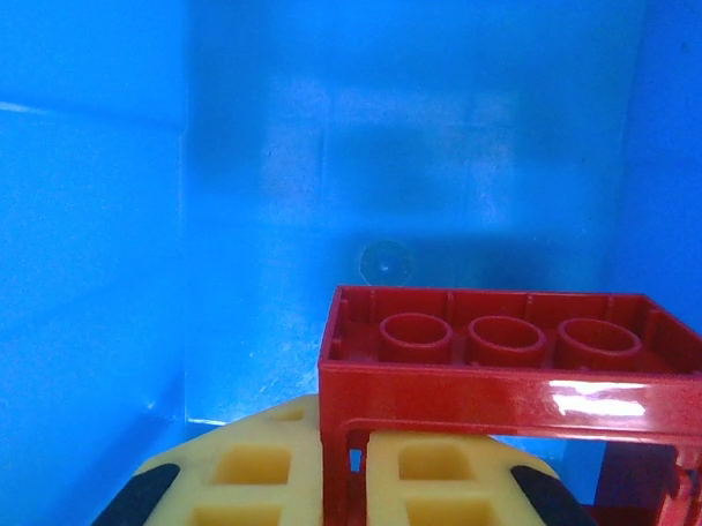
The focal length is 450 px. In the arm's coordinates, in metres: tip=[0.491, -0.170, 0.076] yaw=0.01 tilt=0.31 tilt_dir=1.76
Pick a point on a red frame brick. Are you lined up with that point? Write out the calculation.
Red frame brick: pixel (506, 376)
Going straight down, the gripper lands at: (344, 420)
Offset right in the picture ≈ 0.024 m
Offset up in the picture ≈ 0.021 m
Picture right, in the arm's axes = (cos(yaw), sin(yaw)) = (cos(0.01), sin(0.01)) = (1.000, 0.010)
Picture up, in the arm's axes = (-sin(yaw), cos(yaw)) = (-0.010, 1.000)
Move = offset right × picture right + offset up × picture up = 0.024 × (1.000, 0.010) + 0.021 × (-0.010, 1.000) = (0.024, 0.021) m
New position = tip + move = (0.491, -0.170) + (0.024, 0.021) = (0.515, -0.149) m
Length of the move = √(0.024² + 0.021²) = 0.032 m
Lined up (within 0.02 m)? 0.032 ≥ 0.02, so no
